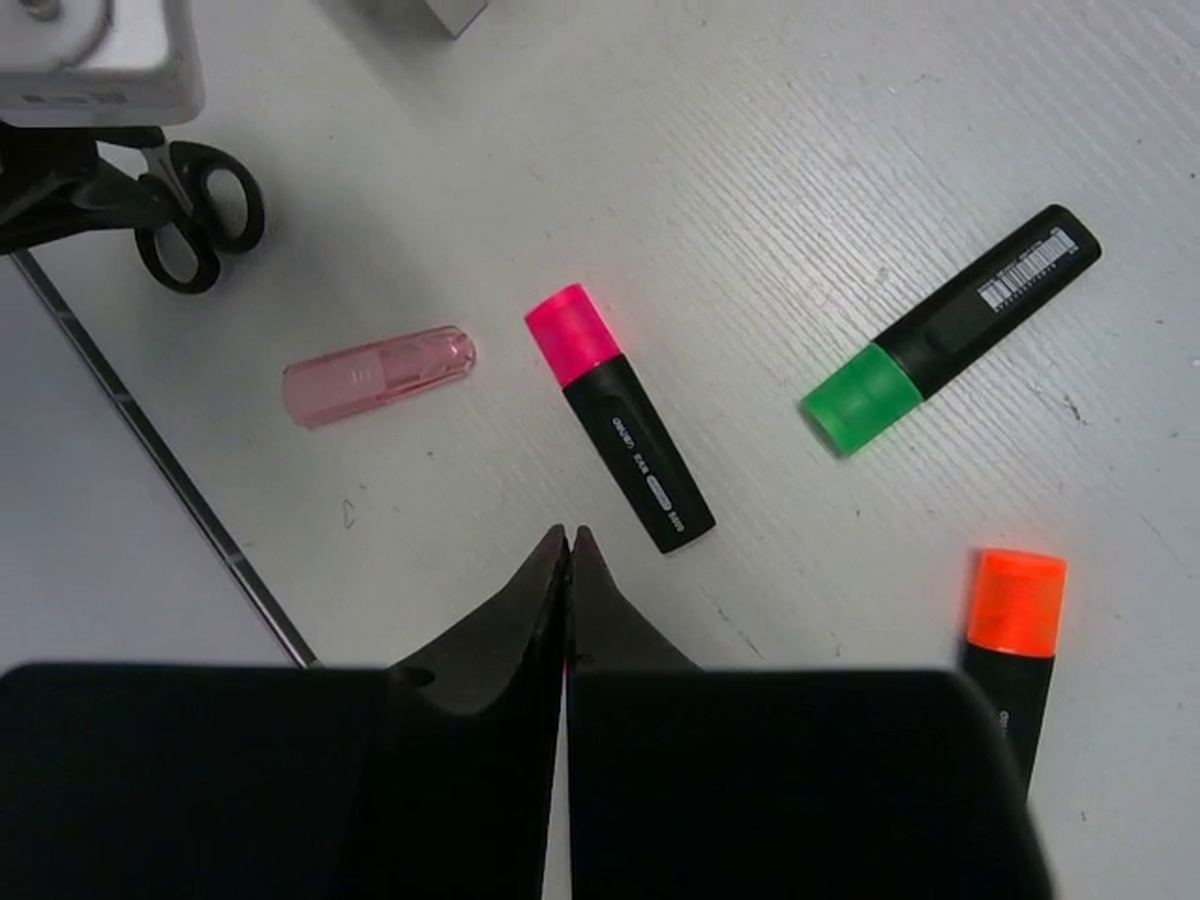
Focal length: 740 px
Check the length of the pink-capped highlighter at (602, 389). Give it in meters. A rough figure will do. 0.10 m
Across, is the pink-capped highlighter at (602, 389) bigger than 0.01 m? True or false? True
